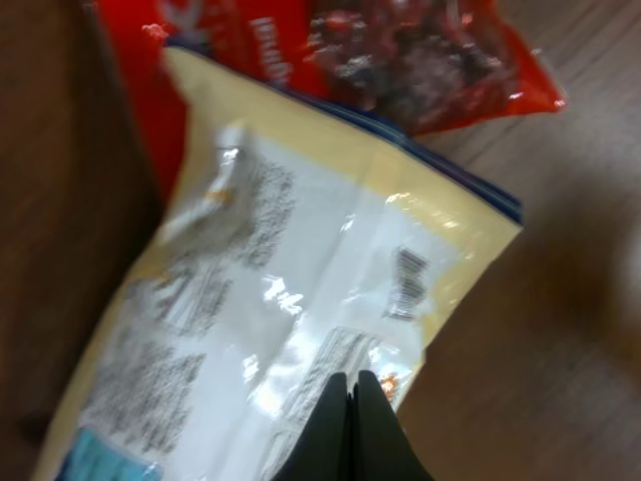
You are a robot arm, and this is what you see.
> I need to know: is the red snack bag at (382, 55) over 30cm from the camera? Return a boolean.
False
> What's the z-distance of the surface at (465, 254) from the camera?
14.7cm
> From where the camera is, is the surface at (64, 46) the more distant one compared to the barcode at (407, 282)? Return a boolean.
True
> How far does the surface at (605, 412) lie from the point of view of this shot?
25.0cm
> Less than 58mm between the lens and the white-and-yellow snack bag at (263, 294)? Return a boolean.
False
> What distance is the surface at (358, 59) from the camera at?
14.1cm
